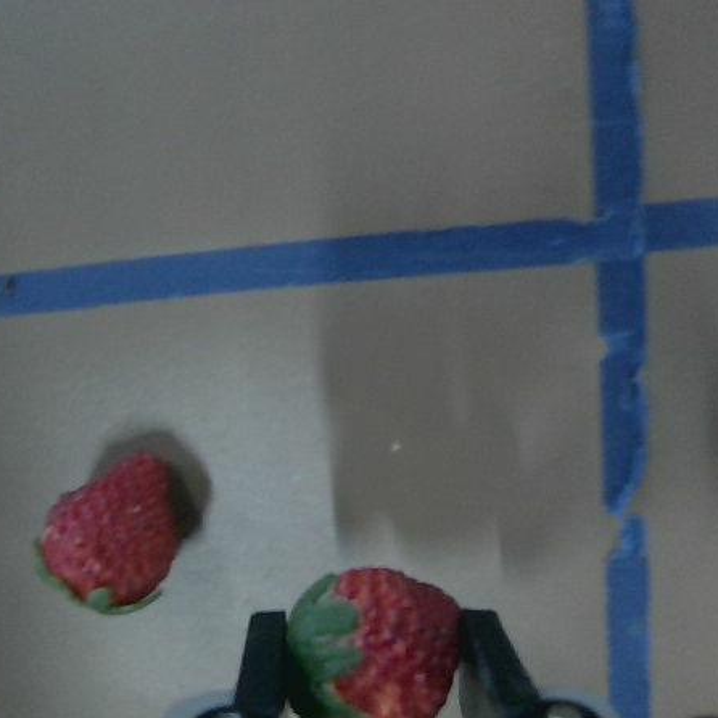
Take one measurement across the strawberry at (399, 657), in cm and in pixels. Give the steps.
Real size ≈ 3.1 cm
Endpoints: (292, 654), (458, 660)
Size in pixels = sqrt((458 - 292)^2 + (660 - 654)^2) = 166 px
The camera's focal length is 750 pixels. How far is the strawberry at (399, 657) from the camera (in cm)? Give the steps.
Depth = focal length * real size / size in pixels = 750 * 3.1 / 166 = 14.0 cm
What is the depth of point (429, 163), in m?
0.16
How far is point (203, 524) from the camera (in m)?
0.18
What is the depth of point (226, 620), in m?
0.19
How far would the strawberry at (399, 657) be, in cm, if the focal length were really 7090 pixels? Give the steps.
Depth = focal length * real size / size in pixels = 7090 * 3.1 / 166 = 132.4 cm
